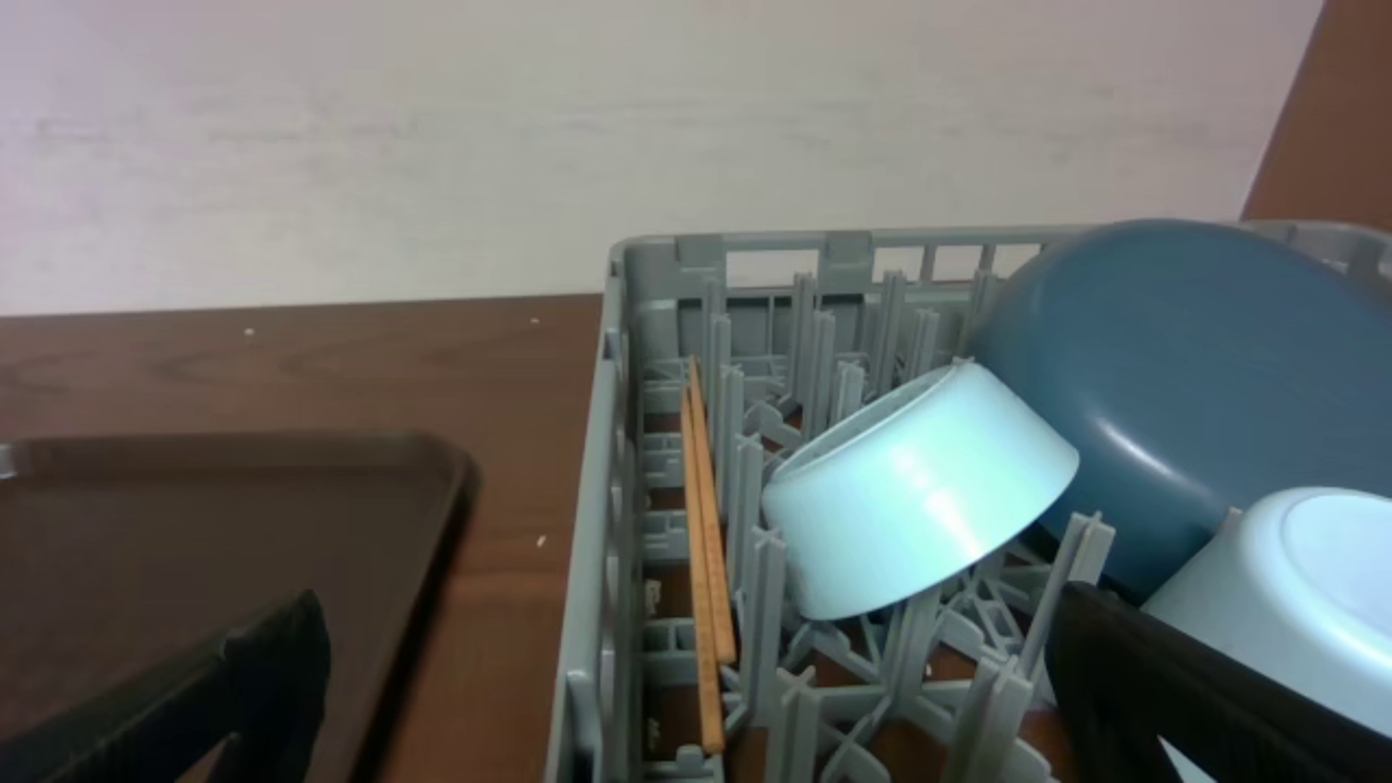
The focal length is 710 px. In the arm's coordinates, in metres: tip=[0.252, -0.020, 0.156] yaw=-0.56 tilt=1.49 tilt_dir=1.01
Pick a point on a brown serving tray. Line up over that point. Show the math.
Brown serving tray: pixel (166, 531)
Where the gripper would land: below the picture
Offset right in the picture ≈ -0.273 m
Offset up in the picture ≈ 0.208 m
Picture right, in the arm's axes = (cos(yaw), sin(yaw)) = (cos(-0.56), sin(-0.56)) = (0.847, -0.531)
Picture up, in the arm's axes = (-sin(yaw), cos(yaw)) = (0.531, 0.847)
Move = offset right × picture right + offset up × picture up = -0.273 × (0.847, -0.531) + 0.208 × (0.531, 0.847) = (-0.121, 0.321) m
Goal = tip + move = (0.252, -0.020) + (-0.121, 0.321) = (0.131, 0.301) m
Length of the move = √((-0.121)² + 0.321²) = 0.343 m
Lined up already (within 0.02 m)? 0.343 ≥ 0.02, so no
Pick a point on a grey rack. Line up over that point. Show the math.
Grey rack: pixel (779, 333)
Where the gripper would land: below the picture
Offset right in the picture ≈ 0.055 m
Offset up in the picture ≈ 0.370 m
Picture right, in the arm's axes = (cos(yaw), sin(yaw)) = (cos(-0.56), sin(-0.56)) = (0.847, -0.531)
Picture up, in the arm's axes = (-sin(yaw), cos(yaw)) = (0.531, 0.847)
Move = offset right × picture right + offset up × picture up = 0.055 × (0.847, -0.531) + 0.370 × (0.531, 0.847) = (0.243, 0.284) m
Goal = tip + move = (0.252, -0.020) + (0.243, 0.284) = (0.495, 0.264) m
Length of the move = √(0.243² + 0.284²) = 0.374 m
Lined up already (within 0.02 m)? 0.374 ≥ 0.02, so no
